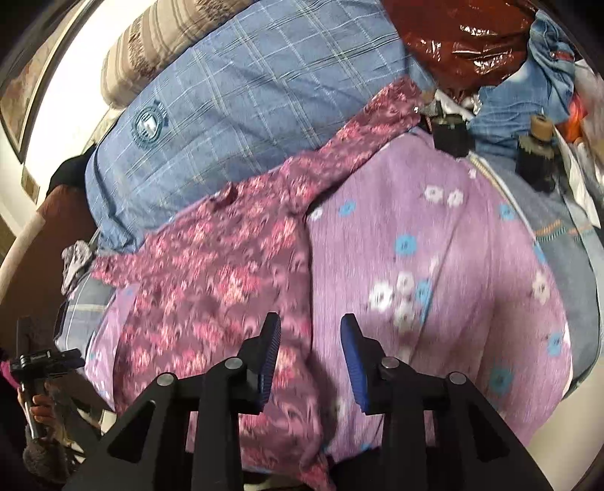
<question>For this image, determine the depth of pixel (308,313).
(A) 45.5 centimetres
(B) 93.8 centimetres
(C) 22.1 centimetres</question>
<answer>(C)</answer>
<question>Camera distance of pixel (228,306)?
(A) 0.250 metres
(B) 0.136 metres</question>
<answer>(A)</answer>
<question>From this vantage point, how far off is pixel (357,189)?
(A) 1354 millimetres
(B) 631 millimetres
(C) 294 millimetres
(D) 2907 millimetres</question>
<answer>(C)</answer>
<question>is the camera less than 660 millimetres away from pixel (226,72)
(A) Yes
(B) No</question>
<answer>(A)</answer>
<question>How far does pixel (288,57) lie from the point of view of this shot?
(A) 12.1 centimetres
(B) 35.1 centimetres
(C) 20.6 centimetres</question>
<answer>(B)</answer>
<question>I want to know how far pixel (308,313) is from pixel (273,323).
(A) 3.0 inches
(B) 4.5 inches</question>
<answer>(B)</answer>
